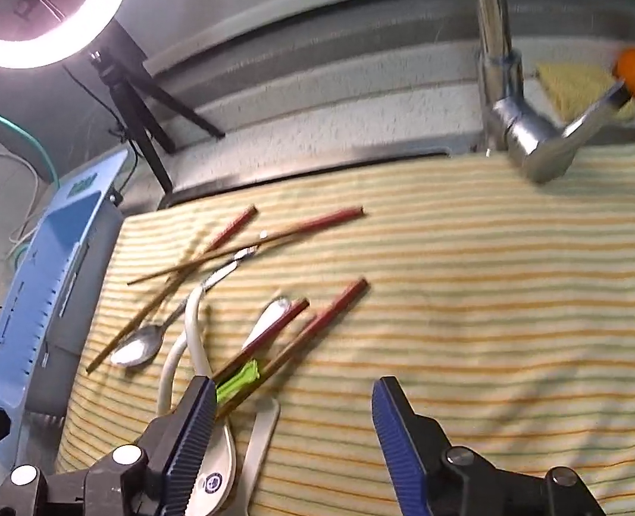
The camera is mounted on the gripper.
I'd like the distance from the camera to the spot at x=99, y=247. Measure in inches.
I'd estimate 13.8 in.

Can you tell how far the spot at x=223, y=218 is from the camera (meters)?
I'd say 0.318 m.

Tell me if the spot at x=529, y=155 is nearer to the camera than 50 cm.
Yes

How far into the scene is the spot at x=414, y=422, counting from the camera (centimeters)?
About 8.7 cm from the camera.

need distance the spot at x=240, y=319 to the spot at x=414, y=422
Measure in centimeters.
Looks like 18.6 cm.

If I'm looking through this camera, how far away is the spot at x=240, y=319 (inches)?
Depth: 10.0 in.

